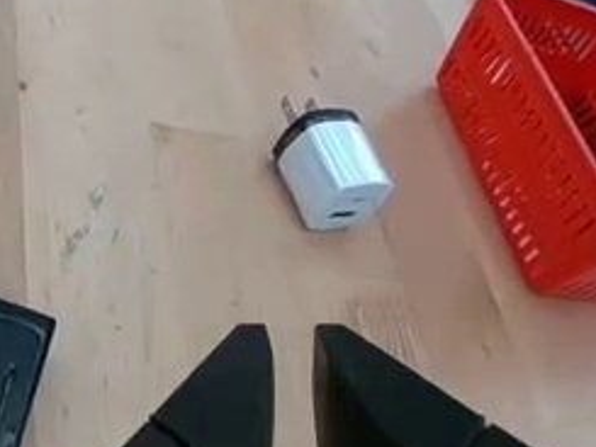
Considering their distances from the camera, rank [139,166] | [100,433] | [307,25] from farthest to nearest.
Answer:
[307,25], [139,166], [100,433]

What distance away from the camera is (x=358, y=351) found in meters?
0.094

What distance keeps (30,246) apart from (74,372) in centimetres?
4.1

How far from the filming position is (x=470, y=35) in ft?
1.216

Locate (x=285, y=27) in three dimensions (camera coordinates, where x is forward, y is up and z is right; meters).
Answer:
(0.362, 0.090, -0.007)

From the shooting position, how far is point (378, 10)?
0.416 m

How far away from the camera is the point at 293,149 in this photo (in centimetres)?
28.6

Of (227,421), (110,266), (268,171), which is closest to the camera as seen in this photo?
(227,421)

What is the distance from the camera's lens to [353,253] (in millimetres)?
296

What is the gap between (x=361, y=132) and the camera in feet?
0.952

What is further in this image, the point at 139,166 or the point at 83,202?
the point at 139,166

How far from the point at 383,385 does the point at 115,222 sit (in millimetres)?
177

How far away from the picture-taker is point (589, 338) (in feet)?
1.121

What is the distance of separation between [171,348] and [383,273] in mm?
98

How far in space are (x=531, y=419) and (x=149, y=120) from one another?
0.573 ft

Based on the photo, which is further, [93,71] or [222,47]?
[222,47]

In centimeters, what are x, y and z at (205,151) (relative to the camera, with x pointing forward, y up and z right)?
(28.7, 2.6, -3.5)

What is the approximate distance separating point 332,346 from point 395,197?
0.780 feet

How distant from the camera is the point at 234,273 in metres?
0.260

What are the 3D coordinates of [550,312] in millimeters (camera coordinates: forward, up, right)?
(337, -37, 103)

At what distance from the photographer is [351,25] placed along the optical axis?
39.4 centimetres

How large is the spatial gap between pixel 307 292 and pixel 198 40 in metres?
0.121
